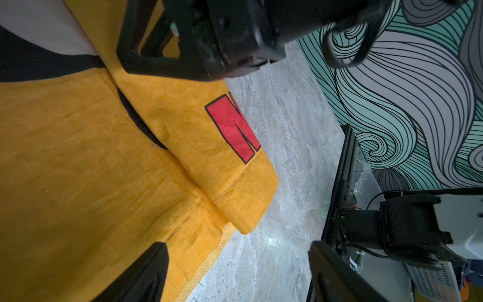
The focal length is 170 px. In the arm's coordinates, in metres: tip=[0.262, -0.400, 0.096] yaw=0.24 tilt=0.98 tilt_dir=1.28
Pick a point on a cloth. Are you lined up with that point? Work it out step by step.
Cloth: pixel (129, 167)
Where the gripper would land if lowered straight down: (187, 234)
Offset right in the image ~ -0.055 m
Offset up in the image ~ 0.050 m
Image right, in the arm's axes = (cos(yaw), sin(yaw)) = (cos(0.24), sin(0.24)) = (0.971, 0.238)
Image up, in the arm's axes = (-sin(yaw), cos(yaw)) = (-0.238, 0.971)
Move = offset right * image right + offset up * image up = -0.055 * (0.971, 0.238) + 0.050 * (-0.238, 0.971) = (-0.065, 0.035) m
Goal = tip + move = (0.262, -0.400) + (-0.065, 0.035) = (0.197, -0.365) m
Distance to move = sqrt((-0.065)**2 + 0.035**2) = 0.074 m
Lined up (within 0.02 m)? 0.074 >= 0.02, so no
